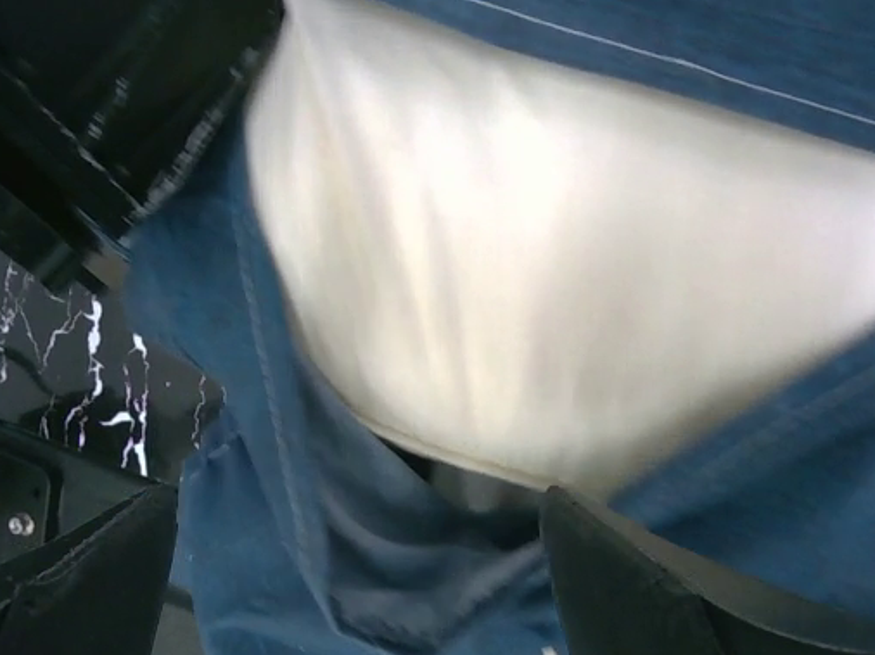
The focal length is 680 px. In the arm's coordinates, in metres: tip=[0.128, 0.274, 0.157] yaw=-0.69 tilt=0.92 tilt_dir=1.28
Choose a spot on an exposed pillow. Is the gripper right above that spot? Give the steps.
Exposed pillow: at (583, 289)
Going straight down, the gripper lands at: (458, 471)
Gap right in the picture ≈ 0.039 m
Gap up in the picture ≈ 0.052 m
Picture right, in the arm's axes = (cos(yaw), sin(yaw)) = (cos(-0.69), sin(-0.69)) = (0.771, -0.637)
Picture up, in the arm's axes = (-sin(yaw), cos(yaw)) = (0.637, 0.771)
Move = gap right · picture right + gap up · picture up = 0.039 · (0.771, -0.637) + 0.052 · (0.637, 0.771) = (0.063, 0.015) m
Goal = tip + move = (0.128, 0.274) + (0.063, 0.015) = (0.191, 0.289) m
Distance to move = √(0.063² + 0.015²) = 0.065 m
Lined up (within 0.02 m)? 0.065 ≥ 0.02, so no
